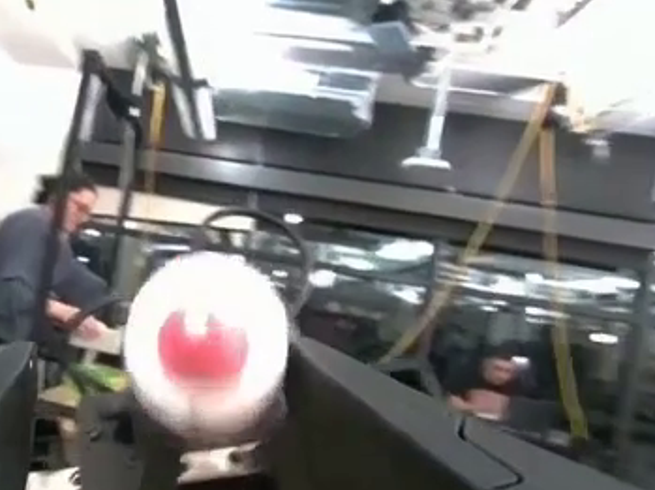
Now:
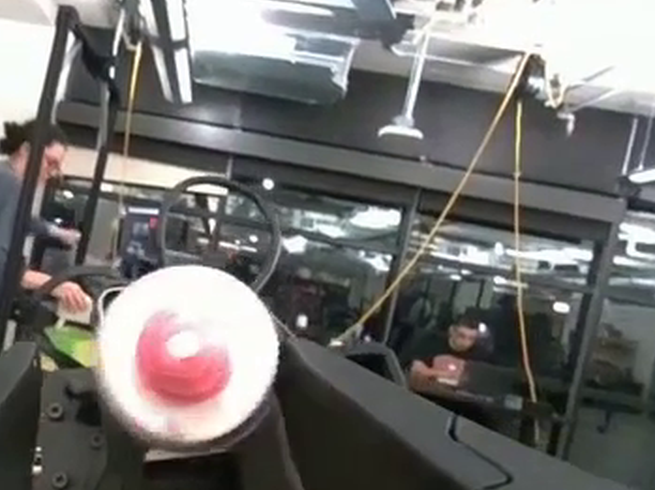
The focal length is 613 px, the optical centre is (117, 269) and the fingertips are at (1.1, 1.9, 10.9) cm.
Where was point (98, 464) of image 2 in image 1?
[134, 481]
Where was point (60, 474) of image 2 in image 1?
out of view
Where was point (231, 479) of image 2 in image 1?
out of view
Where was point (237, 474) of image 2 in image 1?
out of view
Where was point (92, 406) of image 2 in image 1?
[127, 424]
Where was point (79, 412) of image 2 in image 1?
[116, 431]
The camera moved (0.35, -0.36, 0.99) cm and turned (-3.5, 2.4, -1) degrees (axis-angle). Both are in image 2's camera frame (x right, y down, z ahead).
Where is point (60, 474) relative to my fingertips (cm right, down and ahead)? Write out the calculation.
In image 1: out of view, so can't triangulate
Estimated depth ≈ 20.9 cm
Right of the camera = (x - centre x) * depth / focal length = (60 - 117) * 20.9 / 613 = -1.9 cm
Down from the camera = (y - centre y) * depth / focal length = (474 - 269) * 20.9 / 613 = 7.0 cm
Offset = (right, down, depth) - fingertips = (-1.9, 7.0, 20.9) - (1.1, 1.9, 10.9) = (-3.0, 5.1, 10.0) cm
Would closing now pinch that exact spot? no
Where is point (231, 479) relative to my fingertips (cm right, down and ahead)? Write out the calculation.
In image 1: out of view, so can't triangulate
Estimated depth ≈ 22.9 cm
Right of the camera = (x - centre x) * depth / focal length = (231 - 117) * 22.9 / 613 = 4.3 cm
Down from the camera = (y - centre y) * depth / focal length = (479 - 269) * 22.9 / 613 = 7.8 cm
Offset = (right, down, depth) - fingertips = (4.3, 7.8, 22.9) - (1.1, 1.9, 10.9) = (3.2, 5.9, 12.0) cm
Would closing now pinch that exact spot? no
